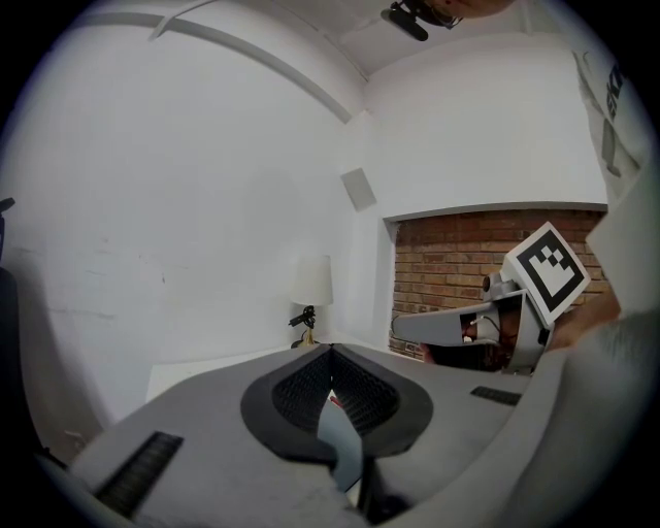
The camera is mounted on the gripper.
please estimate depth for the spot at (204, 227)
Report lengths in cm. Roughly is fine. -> 40 cm, roughly.
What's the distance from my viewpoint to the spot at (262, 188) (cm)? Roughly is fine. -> 54 cm, roughly.
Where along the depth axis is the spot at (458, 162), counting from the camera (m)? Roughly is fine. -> I'd say 0.59 m.
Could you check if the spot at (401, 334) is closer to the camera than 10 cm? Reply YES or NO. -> NO.
